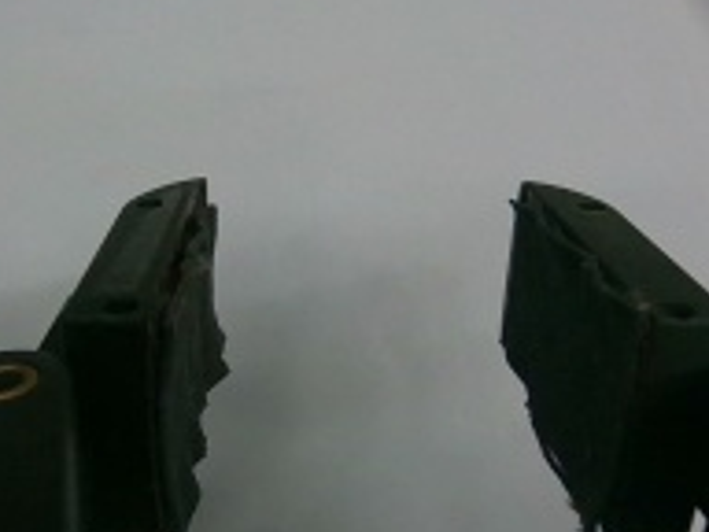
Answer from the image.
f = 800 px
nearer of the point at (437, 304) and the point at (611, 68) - The point at (437, 304).
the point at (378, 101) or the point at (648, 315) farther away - The point at (378, 101).
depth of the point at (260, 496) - 13.7cm.
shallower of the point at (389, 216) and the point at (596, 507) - The point at (596, 507).
